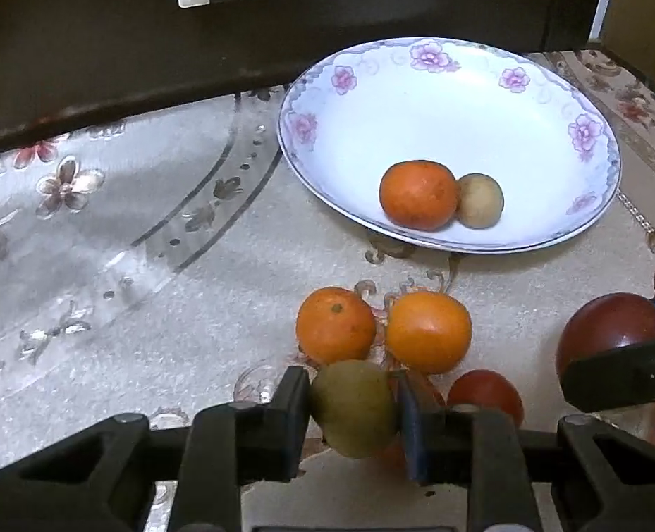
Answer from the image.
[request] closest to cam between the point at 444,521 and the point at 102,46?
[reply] The nearer one is the point at 444,521.
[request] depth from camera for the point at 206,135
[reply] Around 29.9 centimeters.
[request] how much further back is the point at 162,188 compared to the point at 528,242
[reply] 5.7 centimeters behind.
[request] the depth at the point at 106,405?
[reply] Depth: 19.3 centimeters.
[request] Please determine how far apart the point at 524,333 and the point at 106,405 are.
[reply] Around 17.9 centimeters, point to point.
